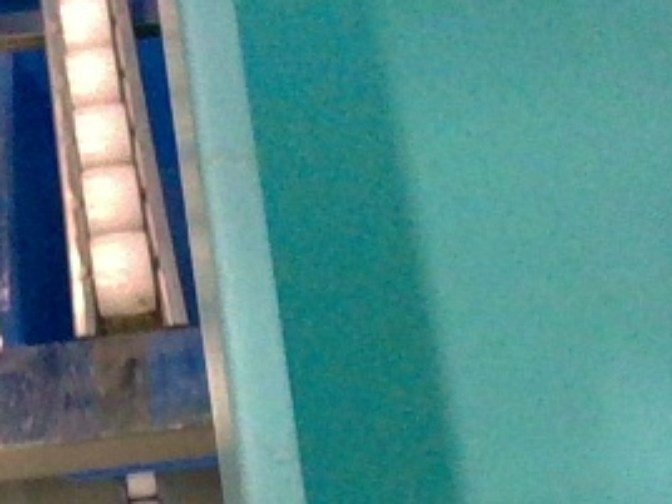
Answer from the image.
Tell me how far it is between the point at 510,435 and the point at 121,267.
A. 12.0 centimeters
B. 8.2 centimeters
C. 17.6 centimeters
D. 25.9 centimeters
D
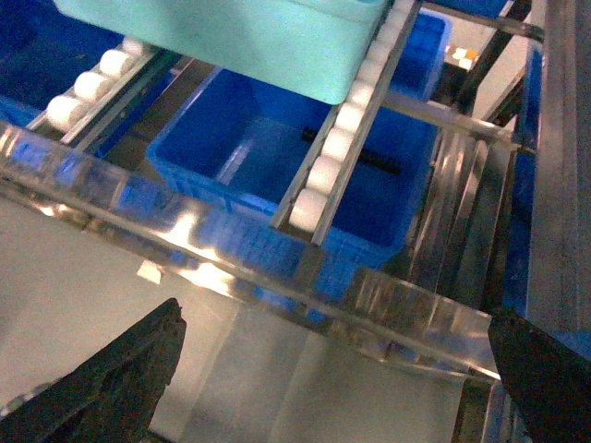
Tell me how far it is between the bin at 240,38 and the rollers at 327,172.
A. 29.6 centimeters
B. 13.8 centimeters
B
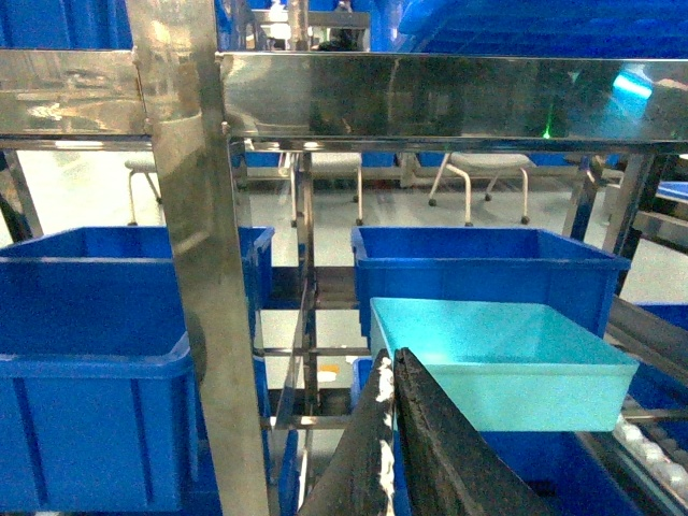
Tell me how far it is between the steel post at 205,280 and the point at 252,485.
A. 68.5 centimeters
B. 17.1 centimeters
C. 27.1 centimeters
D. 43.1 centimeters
B
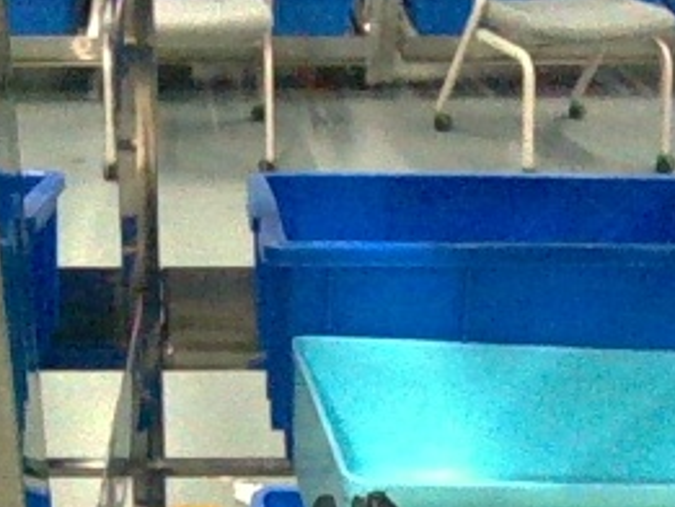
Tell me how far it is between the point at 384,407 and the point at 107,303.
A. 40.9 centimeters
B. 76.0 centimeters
A
